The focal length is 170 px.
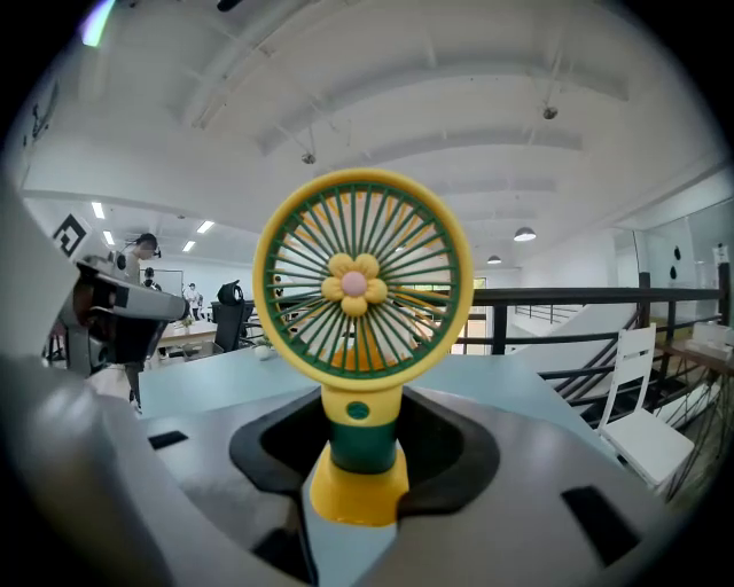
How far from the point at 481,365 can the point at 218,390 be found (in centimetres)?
85.9

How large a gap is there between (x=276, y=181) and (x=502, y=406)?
165.80 inches

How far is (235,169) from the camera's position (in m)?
2.095

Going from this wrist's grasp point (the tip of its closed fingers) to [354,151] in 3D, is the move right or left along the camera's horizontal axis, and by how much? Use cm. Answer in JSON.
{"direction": "left", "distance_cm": 20.9}

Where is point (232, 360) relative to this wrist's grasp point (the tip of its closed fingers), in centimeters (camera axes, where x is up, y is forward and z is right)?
(-20.3, 49.3, -55.6)

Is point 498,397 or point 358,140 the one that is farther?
point 358,140

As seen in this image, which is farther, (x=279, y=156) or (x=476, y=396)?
(x=279, y=156)

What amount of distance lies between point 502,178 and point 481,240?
9.319 feet

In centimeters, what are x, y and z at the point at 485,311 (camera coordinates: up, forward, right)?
(-50.2, 664.2, 515.9)

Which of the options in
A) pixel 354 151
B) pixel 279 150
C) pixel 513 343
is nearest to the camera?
pixel 513 343

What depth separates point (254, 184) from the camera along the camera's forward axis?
2505 millimetres

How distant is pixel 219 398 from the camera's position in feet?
1.119

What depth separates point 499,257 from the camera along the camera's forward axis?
5330mm

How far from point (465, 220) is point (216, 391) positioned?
6.187m

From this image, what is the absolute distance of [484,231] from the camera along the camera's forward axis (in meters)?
4.972

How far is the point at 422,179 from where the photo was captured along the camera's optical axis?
3475 mm

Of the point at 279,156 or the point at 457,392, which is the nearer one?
the point at 457,392

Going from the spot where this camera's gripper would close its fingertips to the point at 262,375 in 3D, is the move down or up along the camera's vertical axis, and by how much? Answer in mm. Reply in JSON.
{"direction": "down", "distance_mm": 201}

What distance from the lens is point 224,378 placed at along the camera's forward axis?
448 millimetres

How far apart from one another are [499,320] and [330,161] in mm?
3833

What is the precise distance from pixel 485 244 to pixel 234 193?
7364mm

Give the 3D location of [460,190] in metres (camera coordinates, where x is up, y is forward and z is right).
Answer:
(2.684, 3.558, 2.316)

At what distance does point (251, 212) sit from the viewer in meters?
2.654

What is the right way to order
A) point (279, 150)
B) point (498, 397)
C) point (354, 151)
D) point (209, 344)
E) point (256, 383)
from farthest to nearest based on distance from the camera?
1. point (354, 151)
2. point (279, 150)
3. point (209, 344)
4. point (256, 383)
5. point (498, 397)

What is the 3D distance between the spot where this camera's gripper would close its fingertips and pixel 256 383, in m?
0.514

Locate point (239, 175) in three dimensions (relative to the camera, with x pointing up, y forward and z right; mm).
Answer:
(2141, 2218, -2199)

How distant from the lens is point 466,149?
241.8 centimetres
